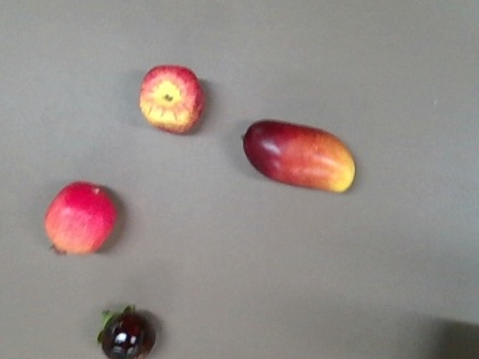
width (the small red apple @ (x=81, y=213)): 0.076 m
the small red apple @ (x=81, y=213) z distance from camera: 0.553 m
